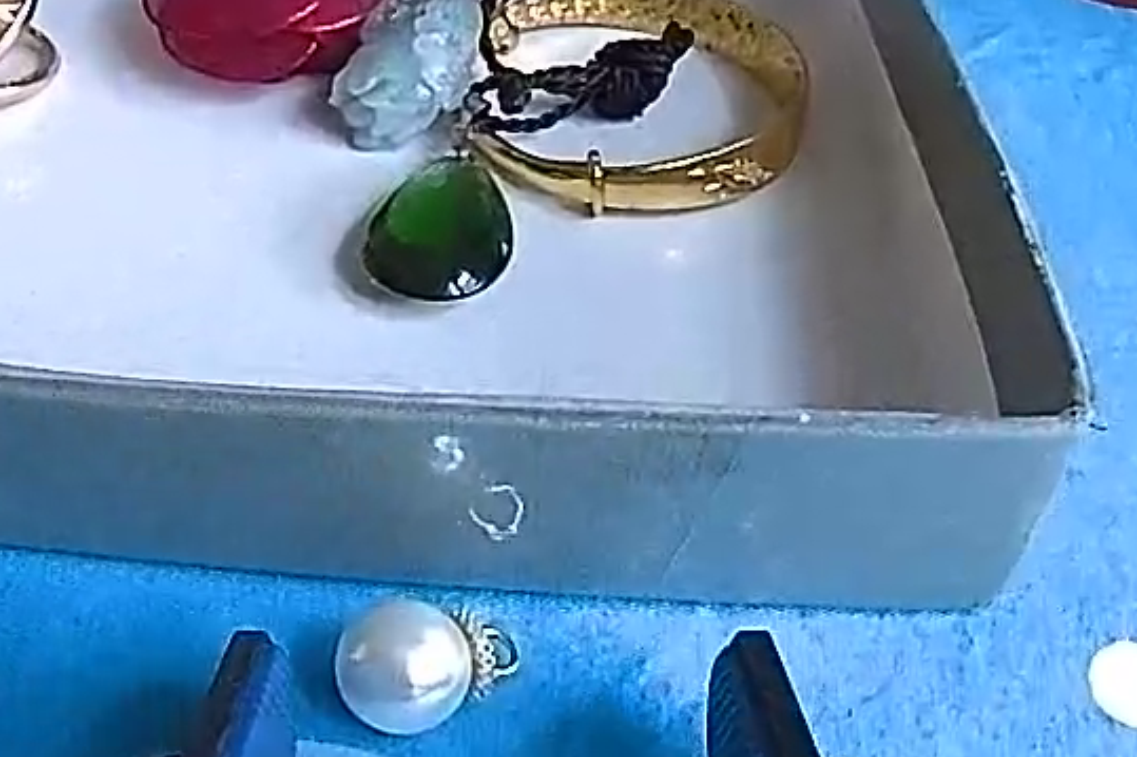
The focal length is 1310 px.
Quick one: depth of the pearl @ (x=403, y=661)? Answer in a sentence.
I'd say 12.4 centimetres.
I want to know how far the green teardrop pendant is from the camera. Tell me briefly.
Estimated at 17.6 centimetres.
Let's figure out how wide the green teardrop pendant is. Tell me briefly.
Somewhere near 2.2 centimetres.
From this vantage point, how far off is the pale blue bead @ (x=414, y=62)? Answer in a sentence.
It's about 19.4 centimetres away.
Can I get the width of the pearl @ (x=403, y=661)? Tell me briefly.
1.4 centimetres or so.
